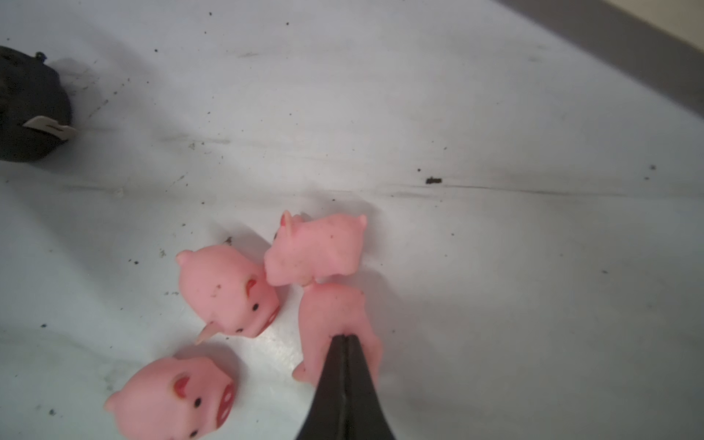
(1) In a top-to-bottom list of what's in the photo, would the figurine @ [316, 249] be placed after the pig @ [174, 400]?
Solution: No
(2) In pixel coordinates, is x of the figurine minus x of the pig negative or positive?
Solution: Positive
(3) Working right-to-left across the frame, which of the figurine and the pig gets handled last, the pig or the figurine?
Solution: The pig
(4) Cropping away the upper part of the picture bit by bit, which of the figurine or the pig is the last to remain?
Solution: The pig
